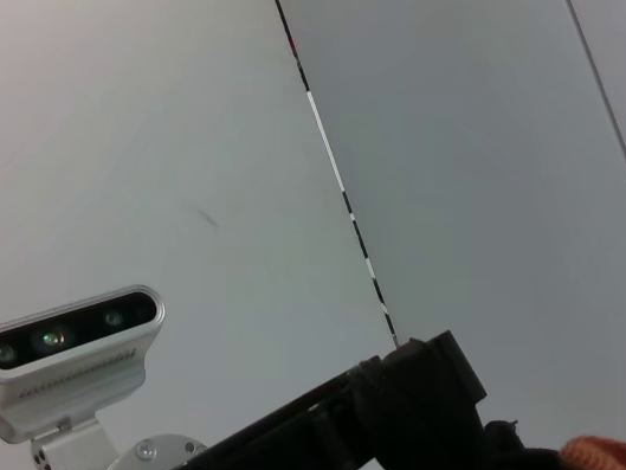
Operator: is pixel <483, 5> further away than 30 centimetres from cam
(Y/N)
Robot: Y
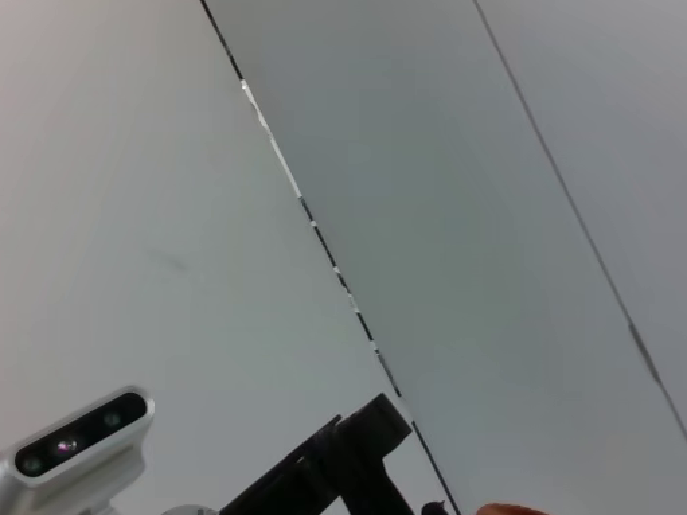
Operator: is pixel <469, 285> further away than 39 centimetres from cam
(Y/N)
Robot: Y
